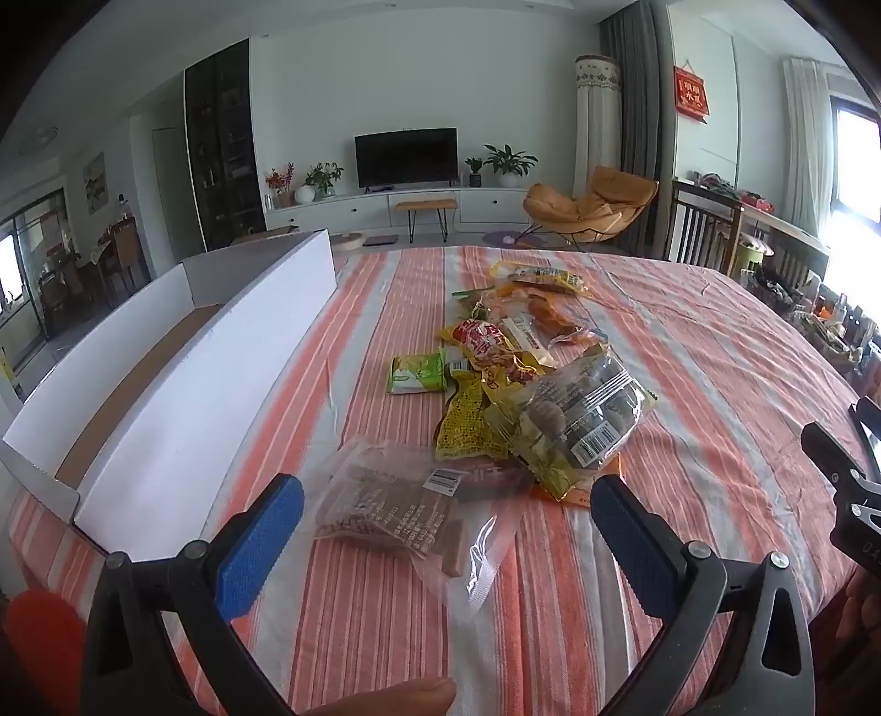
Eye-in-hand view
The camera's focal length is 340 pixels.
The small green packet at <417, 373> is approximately 5.2 centimeters in width.
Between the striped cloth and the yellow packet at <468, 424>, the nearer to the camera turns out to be the yellow packet.
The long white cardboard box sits 16.1 centimeters from the camera.
